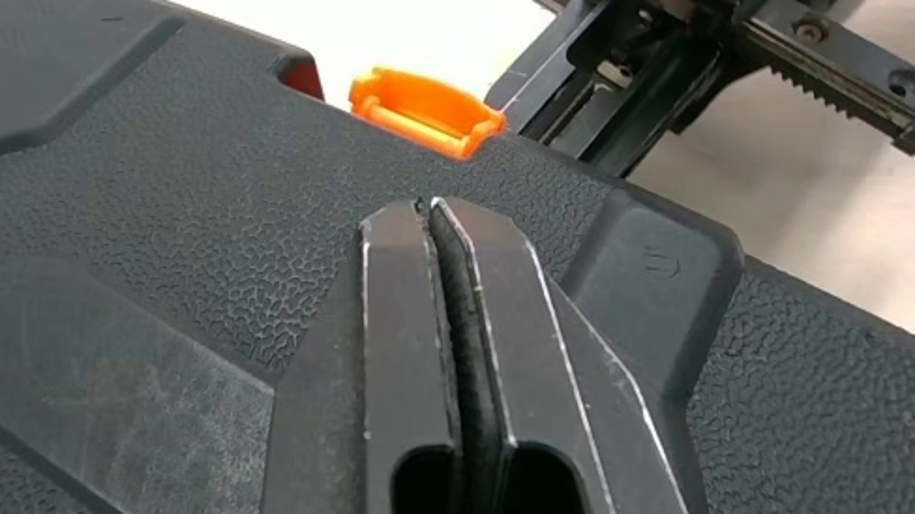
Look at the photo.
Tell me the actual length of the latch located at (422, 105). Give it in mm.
29
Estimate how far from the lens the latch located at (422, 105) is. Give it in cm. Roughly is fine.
14
